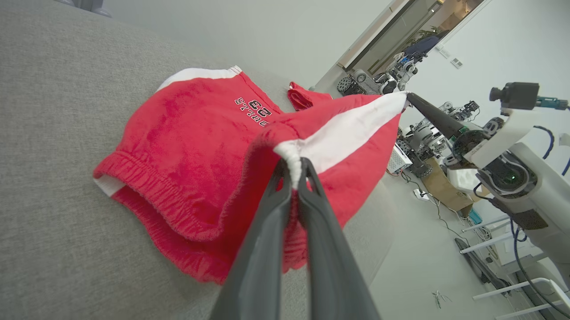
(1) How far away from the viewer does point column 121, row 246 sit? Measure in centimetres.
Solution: It's about 13.7cm away.
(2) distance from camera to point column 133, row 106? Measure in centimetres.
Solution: It's 20.4cm away.
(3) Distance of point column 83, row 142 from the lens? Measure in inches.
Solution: It's 6.2in away.
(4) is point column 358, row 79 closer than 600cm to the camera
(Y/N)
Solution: Y
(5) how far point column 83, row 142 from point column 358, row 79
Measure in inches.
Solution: About 102.5in apart.
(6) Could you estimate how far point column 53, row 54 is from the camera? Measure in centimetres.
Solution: About 18.4cm.
